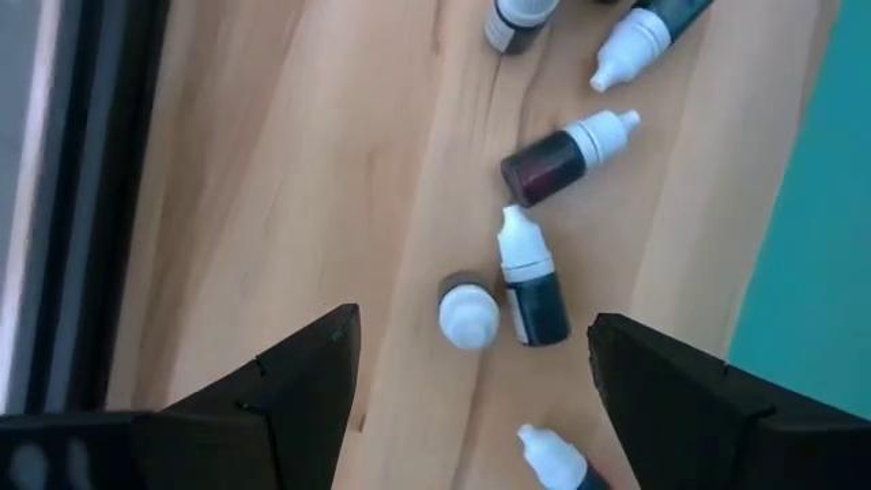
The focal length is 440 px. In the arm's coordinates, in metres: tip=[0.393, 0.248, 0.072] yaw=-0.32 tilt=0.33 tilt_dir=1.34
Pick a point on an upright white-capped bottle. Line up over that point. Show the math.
Upright white-capped bottle: at (468, 313)
Going straight down, the gripper lands at: (476, 311)
Gap right in the image ~ -0.002 m
Gap up in the image ~ -0.001 m
Image right, in the arm's axes = (cos(yaw), sin(yaw)) = (cos(-0.32), sin(-0.32)) = (0.949, -0.315)
Image up, in the arm's axes = (-sin(yaw), cos(yaw)) = (0.315, 0.949)
Move = gap right * image right + gap up * image up = -0.002 * (0.949, -0.315) + (-0.001) * (0.315, 0.949) = (-0.002, 0.000) m
Target = tip + move = (0.393, 0.248) + (-0.002, 0.000) = (0.391, 0.248) m
Distance to move = sqrt((-0.002)**2 + 0.000**2) = 0.002 m
Lined up before the move (within 0.02 m)? 0.002 < 0.02, so yes
